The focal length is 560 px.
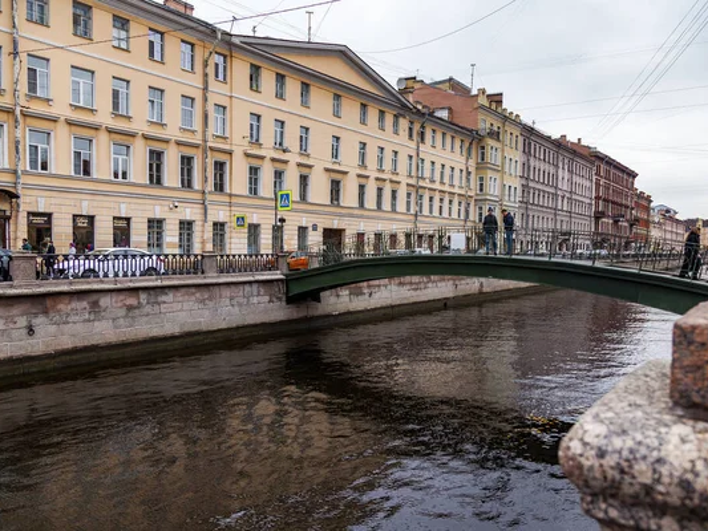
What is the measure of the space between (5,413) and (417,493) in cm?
764

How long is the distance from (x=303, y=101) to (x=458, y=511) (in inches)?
1083

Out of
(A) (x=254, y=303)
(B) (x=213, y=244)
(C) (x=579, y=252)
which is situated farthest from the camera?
(B) (x=213, y=244)

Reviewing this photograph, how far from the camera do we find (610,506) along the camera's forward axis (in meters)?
0.99

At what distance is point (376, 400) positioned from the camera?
467 inches

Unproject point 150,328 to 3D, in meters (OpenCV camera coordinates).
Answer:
(-5.71, 1.77, 15.76)

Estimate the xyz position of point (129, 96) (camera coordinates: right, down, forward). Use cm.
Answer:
(-925, -698, 2309)

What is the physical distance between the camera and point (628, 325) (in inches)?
902

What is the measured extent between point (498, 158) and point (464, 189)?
6262 mm

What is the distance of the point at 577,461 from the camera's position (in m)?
0.99

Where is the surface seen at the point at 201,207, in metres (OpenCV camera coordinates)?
(-7.08, -2.68, 26.00)

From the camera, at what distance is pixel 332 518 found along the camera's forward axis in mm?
6709

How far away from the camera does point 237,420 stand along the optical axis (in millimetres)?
10135

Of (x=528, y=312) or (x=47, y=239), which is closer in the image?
(x=47, y=239)

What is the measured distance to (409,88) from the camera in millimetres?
48271

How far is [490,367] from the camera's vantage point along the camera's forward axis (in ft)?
48.4

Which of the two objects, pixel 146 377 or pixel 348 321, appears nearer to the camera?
pixel 146 377

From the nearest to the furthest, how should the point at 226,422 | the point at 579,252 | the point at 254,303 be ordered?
the point at 226,422 < the point at 579,252 < the point at 254,303

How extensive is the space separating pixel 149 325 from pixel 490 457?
1059 cm

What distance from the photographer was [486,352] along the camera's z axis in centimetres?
1673

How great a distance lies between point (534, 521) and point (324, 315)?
610 inches

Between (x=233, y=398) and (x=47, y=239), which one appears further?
(x=47, y=239)

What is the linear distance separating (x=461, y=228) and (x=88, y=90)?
15299mm
